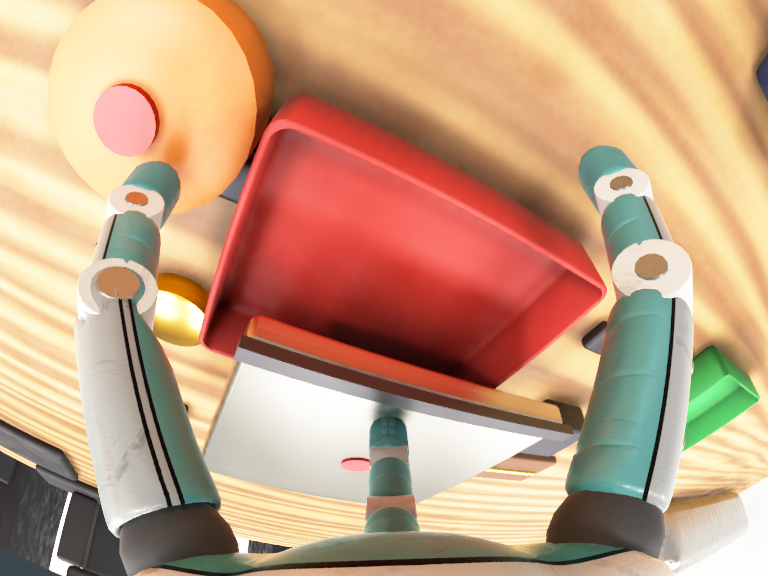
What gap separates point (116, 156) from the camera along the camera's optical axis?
0.372 ft

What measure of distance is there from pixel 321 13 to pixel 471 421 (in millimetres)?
183

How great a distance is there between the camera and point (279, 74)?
130 mm

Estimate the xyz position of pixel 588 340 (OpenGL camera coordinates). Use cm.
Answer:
(13.3, -3.4, -23.2)

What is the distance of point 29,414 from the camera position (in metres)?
0.360

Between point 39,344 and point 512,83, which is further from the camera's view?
point 39,344

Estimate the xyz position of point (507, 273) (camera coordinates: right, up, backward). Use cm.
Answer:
(6.4, 0.7, -19.7)

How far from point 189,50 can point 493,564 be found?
0.434 ft

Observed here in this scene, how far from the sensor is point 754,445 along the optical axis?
56.4 cm

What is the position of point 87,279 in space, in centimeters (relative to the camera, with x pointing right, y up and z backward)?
(-5.9, 0.2, -6.3)

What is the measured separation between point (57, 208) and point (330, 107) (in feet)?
0.538

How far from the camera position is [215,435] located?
20.3 centimetres

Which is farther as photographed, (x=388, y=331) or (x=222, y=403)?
(x=388, y=331)

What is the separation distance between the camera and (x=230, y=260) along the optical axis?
181 millimetres

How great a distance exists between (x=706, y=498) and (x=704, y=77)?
1.436 m

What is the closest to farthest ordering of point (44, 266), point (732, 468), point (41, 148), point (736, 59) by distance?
point (736, 59) < point (41, 148) < point (44, 266) < point (732, 468)

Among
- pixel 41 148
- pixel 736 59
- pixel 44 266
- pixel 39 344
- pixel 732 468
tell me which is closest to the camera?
pixel 736 59

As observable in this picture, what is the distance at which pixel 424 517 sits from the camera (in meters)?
0.559

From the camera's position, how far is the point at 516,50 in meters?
0.123

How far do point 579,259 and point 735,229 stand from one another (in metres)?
0.135

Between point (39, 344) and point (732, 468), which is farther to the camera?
point (732, 468)

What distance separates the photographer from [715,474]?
0.676m

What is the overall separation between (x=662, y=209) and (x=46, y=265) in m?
0.366
